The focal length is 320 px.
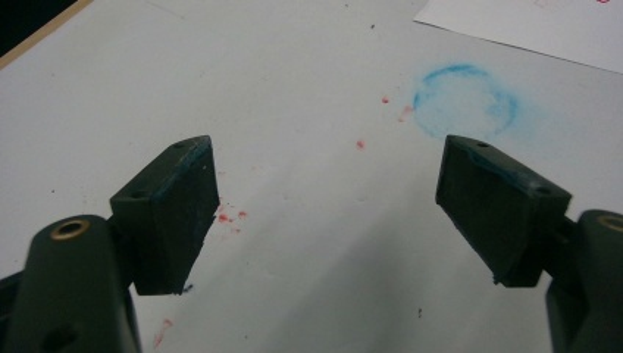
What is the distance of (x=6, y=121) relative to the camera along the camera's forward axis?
264mm

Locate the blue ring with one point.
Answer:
(465, 100)

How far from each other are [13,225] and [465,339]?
25.7cm

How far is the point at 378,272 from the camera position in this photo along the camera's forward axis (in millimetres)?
127

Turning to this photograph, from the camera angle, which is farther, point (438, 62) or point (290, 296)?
point (438, 62)

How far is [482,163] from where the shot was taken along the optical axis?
8.5 centimetres

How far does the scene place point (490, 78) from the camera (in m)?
0.156

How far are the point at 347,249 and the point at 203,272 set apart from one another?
6.8 cm

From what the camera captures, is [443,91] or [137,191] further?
[443,91]

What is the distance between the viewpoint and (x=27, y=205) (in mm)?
205

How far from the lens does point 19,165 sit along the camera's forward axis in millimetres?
229

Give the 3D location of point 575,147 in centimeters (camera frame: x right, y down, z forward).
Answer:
(10.8, -1.2, 12.9)

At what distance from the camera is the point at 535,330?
0.104 meters

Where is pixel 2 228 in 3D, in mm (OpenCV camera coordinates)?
(-196, 33, 200)

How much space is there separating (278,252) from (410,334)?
6.2 centimetres

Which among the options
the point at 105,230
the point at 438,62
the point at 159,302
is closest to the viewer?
the point at 105,230

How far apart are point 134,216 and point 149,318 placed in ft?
0.312

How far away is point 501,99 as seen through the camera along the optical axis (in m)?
0.149
